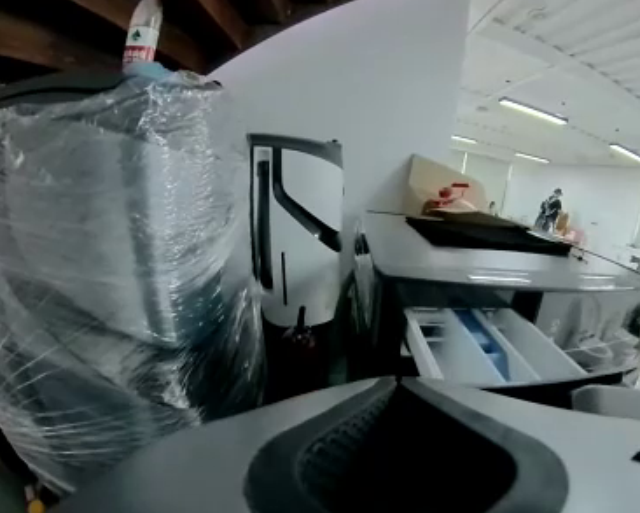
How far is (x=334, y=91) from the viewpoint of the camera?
4.675 ft

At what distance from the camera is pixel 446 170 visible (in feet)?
4.961

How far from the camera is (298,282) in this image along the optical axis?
1.197 metres

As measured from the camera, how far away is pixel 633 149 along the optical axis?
242.2 centimetres

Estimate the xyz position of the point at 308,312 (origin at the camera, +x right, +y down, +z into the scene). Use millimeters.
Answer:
(-57, 260, 1245)

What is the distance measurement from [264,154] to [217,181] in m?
0.663

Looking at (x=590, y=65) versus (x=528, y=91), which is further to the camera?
(x=528, y=91)

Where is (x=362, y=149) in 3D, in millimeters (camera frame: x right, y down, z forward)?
(242, -659, 1544)

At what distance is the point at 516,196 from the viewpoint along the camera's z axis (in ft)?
16.769

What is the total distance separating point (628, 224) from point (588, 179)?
138.7cm

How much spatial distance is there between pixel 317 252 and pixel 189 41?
130.8 cm

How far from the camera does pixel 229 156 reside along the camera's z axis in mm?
492

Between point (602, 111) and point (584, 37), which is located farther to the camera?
point (602, 111)

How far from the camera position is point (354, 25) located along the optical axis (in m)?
1.260

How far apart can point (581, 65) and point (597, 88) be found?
17.99 inches

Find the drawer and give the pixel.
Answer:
(481,345)

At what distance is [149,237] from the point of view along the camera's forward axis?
33.7cm

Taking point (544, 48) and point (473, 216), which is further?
point (544, 48)
